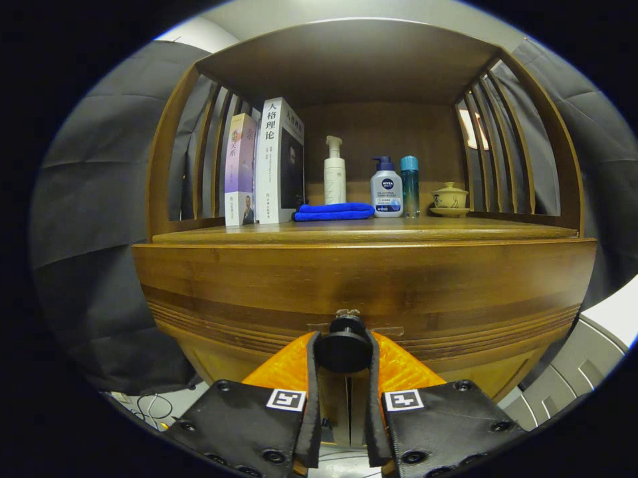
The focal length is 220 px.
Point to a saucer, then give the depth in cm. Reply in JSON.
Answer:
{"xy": [450, 212], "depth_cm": 43.2}

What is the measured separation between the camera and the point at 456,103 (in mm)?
390

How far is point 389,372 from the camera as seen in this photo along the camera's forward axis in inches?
3.30

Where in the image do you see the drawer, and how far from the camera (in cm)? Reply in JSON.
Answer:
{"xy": [288, 312], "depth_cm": 17.1}

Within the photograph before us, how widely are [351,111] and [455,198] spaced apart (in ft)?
1.37

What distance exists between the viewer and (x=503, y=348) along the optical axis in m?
0.13

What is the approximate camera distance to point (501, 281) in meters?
0.13

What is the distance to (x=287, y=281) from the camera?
16.8cm

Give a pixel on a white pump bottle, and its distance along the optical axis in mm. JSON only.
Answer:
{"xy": [333, 174], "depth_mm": 490}

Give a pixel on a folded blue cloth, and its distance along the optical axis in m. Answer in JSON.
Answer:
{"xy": [333, 212], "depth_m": 0.410}

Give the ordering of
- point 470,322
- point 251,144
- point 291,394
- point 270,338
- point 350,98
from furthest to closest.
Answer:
point 350,98, point 251,144, point 270,338, point 470,322, point 291,394

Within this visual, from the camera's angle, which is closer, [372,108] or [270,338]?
[270,338]

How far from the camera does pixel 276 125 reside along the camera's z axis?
339mm

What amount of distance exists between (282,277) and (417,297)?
10.6 cm

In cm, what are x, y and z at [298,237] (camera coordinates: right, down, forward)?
(-1.6, -0.2, 16.6)

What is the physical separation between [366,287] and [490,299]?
10.8 centimetres

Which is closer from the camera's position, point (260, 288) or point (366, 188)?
point (260, 288)

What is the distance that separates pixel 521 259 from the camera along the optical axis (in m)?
0.12

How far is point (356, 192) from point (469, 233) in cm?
47.5

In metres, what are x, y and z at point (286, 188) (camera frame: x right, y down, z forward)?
(-0.062, -0.110, 0.399)

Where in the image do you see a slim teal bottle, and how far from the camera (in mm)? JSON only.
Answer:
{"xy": [410, 185], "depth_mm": 453}

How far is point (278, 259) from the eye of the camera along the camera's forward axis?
0.550 feet
